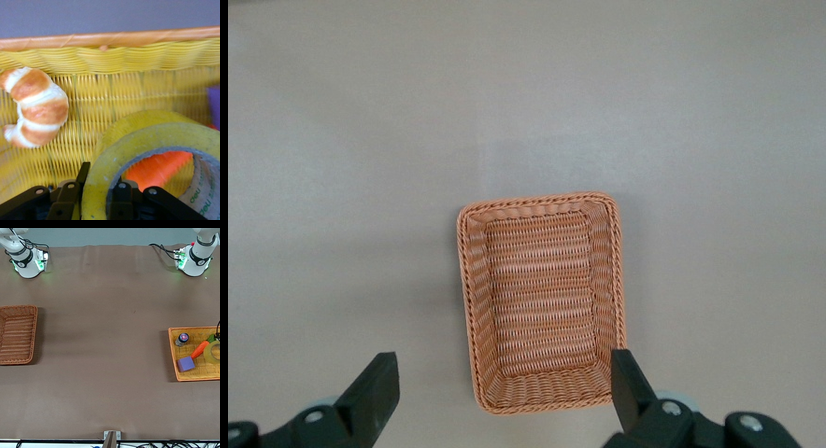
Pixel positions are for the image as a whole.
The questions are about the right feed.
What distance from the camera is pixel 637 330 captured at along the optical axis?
620mm

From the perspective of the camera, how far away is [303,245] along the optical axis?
23.38 inches

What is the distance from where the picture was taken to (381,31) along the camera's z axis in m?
0.565

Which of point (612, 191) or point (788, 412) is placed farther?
point (788, 412)

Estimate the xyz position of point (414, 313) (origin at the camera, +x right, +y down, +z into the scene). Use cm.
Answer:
(-19.3, 14.8, 60.7)

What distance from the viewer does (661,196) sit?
0.598 m

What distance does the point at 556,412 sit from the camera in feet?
2.063

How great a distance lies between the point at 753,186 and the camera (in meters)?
0.599

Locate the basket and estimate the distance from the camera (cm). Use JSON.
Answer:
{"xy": [541, 300], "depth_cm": 60.3}

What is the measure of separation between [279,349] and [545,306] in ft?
1.493

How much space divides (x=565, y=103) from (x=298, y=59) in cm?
42.7

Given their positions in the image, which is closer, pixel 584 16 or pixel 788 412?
pixel 584 16

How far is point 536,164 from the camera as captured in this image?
1.937ft

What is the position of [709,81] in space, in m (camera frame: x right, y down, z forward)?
(0.292, -0.233, 0.581)

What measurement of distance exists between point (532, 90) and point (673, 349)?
1.635ft

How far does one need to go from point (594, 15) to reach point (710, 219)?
0.383 metres

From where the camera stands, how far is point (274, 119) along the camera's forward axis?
1.880 ft
